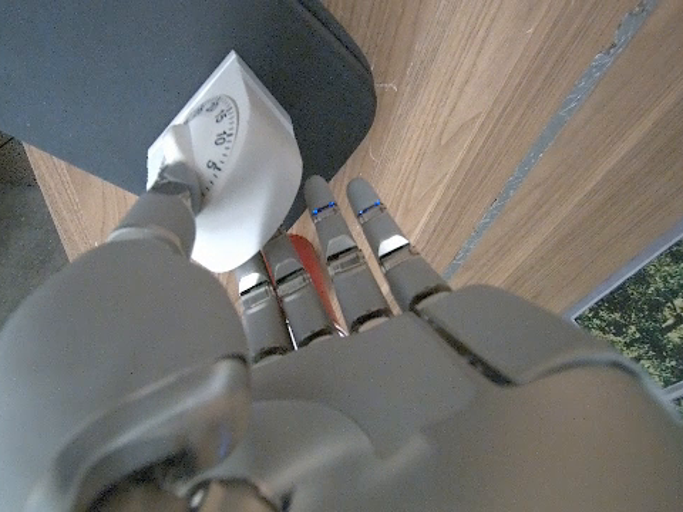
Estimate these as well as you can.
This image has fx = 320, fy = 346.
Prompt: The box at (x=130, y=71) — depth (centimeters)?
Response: 16.5cm

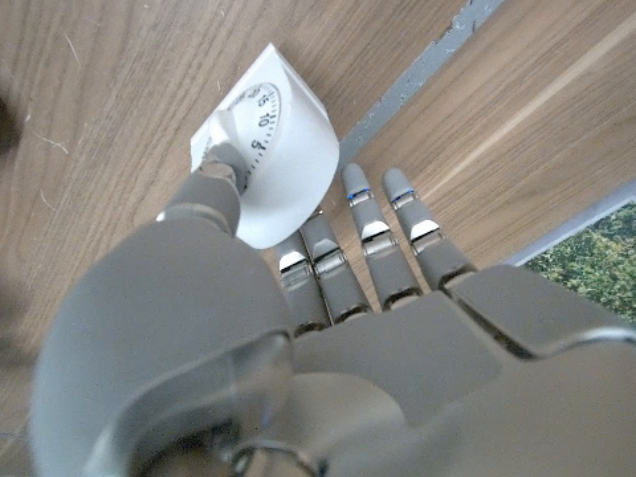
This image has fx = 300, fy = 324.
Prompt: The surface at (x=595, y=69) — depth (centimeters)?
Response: 24.0cm

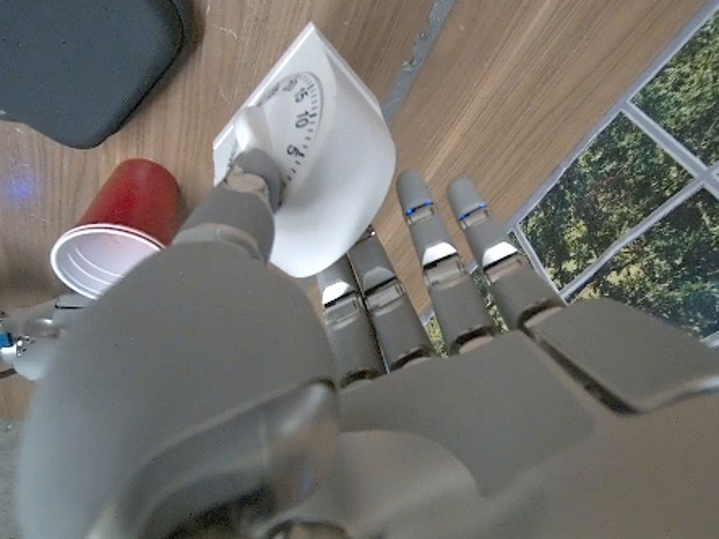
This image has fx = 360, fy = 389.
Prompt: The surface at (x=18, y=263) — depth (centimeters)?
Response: 50.6cm

